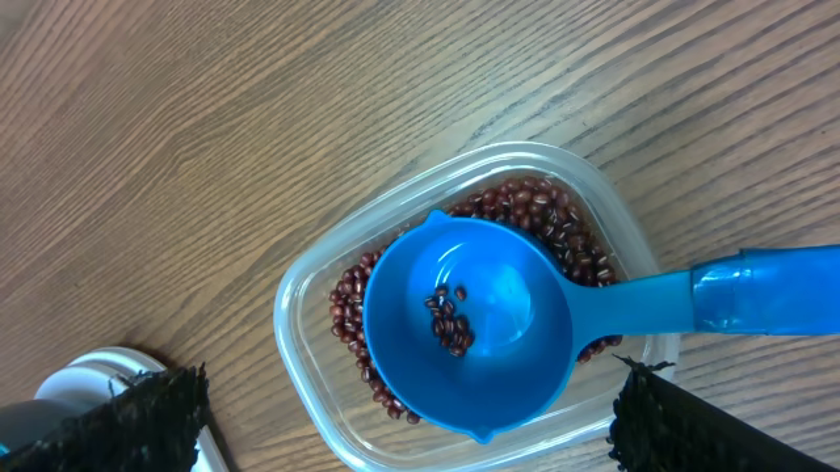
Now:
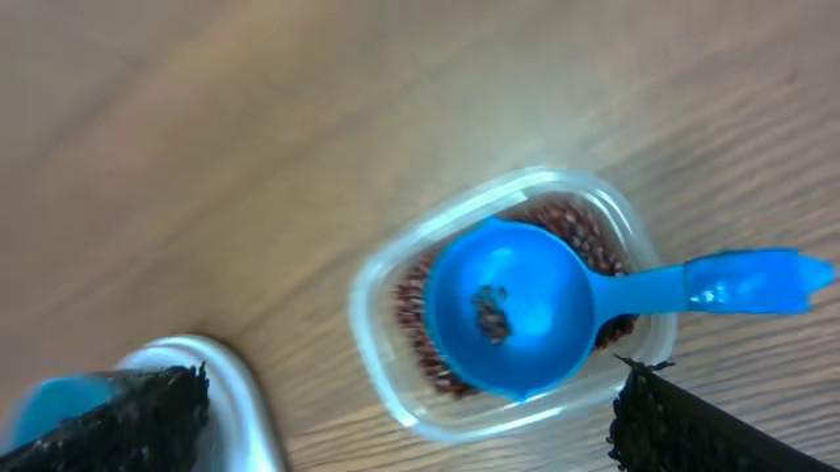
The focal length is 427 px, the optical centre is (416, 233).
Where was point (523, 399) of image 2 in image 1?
[486, 441]
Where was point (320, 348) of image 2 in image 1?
[263, 355]
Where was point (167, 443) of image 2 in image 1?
on the gripper
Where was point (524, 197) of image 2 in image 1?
[480, 178]
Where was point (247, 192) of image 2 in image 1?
[159, 177]
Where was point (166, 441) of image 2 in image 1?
on the gripper
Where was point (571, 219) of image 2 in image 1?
[541, 202]
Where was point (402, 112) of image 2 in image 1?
[330, 67]
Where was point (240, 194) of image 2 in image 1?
[152, 180]
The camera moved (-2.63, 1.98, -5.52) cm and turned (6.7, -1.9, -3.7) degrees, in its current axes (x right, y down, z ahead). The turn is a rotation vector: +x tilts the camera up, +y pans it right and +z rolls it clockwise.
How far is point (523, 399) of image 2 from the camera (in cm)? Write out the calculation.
In image 1: (486, 441)
Lens distortion: small
With the camera's turn undone = (486, 441) rotated by (-6.7, 1.9, 3.7) degrees = (490, 513)
Parallax in y = 513 - 399 = 114 px
Pixels from centre = 513 - 233 = 280 px
Depth = (focal length · move down - pixels from centre · move ahead) / parallax = (427 · 1.98 - 280 · (-5.52)) / 114 = (845.46 - (-1545.6)) / 114 = 2391.06 / 114 = 21.0 cm
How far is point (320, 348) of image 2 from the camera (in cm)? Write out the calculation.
In image 1: (263, 355)
Lens distortion: small
With the camera's turn undone = (263, 355) rotated by (-6.7, 1.9, 3.7) degrees = (264, 399)
Parallax in x = 264 - 320 = -56 px
Pixels from centre = 264 - 416 = -152 px
Depth = (focal length · move right - pixels from centre · move ahead) / parallax = (427 · (-2.63) - (-152) · (-5.52)) / (-56) = (-1123.01 - 839.04) / (-56) = -1962.05 / (-56) = 35.0 cm
